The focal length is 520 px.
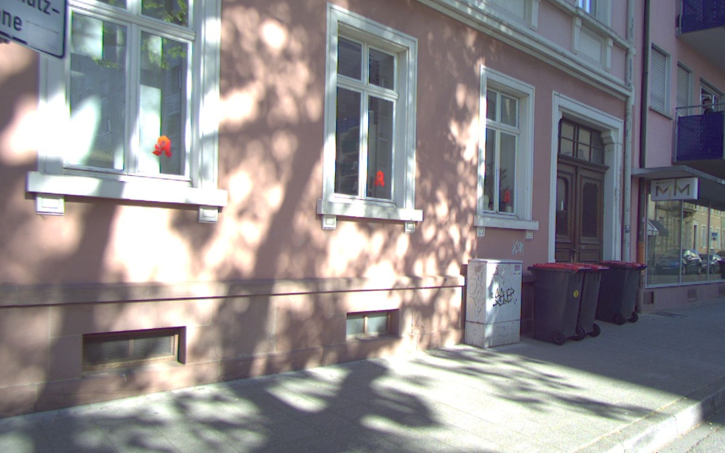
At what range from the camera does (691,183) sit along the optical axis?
10.0m

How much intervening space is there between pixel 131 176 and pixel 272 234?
1327 mm

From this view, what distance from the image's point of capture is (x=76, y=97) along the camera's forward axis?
4548mm

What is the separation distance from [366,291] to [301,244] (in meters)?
0.92

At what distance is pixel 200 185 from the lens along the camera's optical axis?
4.62 metres

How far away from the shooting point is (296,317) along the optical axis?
5085 millimetres

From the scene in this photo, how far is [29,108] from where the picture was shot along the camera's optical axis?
380 cm

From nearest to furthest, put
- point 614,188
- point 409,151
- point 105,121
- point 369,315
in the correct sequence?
point 105,121 → point 369,315 → point 409,151 → point 614,188

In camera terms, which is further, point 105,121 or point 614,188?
point 614,188

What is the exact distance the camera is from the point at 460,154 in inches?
267

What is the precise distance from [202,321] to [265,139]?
1713 millimetres

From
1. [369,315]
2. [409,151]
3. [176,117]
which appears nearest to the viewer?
[176,117]

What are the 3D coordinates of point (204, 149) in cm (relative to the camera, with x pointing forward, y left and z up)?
(463, 138, 64)

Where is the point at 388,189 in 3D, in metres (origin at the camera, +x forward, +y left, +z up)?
(6.43, -0.33, 0.44)

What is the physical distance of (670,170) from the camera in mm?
9850

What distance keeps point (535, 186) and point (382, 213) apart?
3.21 metres

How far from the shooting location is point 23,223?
3.76m

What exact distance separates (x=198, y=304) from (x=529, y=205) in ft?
17.2

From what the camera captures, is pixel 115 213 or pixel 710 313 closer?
pixel 115 213

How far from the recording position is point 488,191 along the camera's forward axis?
7.85 m

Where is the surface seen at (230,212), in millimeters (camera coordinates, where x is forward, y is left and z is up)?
(4761, 1195, 117)

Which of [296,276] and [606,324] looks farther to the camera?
[606,324]

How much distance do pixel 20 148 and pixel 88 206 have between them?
0.56 metres
